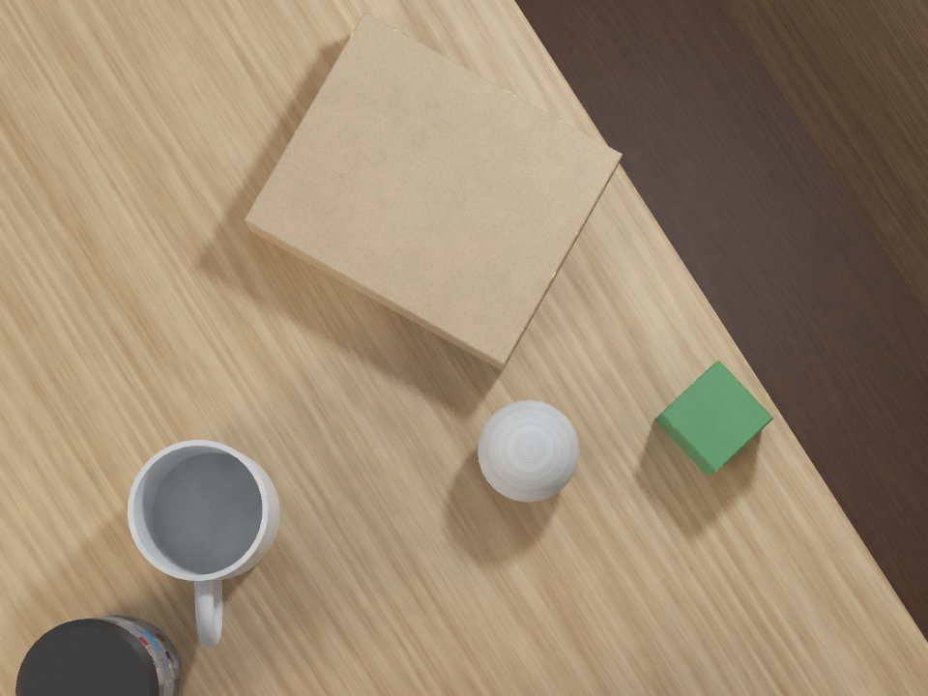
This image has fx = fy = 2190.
how far between the mug located at (203, 520) and the ball located at (528, 450)
A: 1.4 ft
B: 0.6 ft
C: 0.9 ft
B
Less than 2.5 ft between the lens and the box located at (433, 190)?
A: Yes
B: No
B
Which one is less deep in the scene, the ball located at (528, 450) or the surface at (747, 149)?
A: the ball located at (528, 450)
B: the surface at (747, 149)
A
is the camera less than 7.4 ft away from the mug located at (203, 520)
A: No
B: Yes
B
Depth reading at the surface at (483, 141)?
A: 8.2 ft
B: 33.5 ft
C: 4.0 ft
D: 16.5 ft
C
How far away from the viewer does the surface at (62, 685) sit?
A: 3.7 ft
B: 1.8 ft
C: 7.4 ft
A
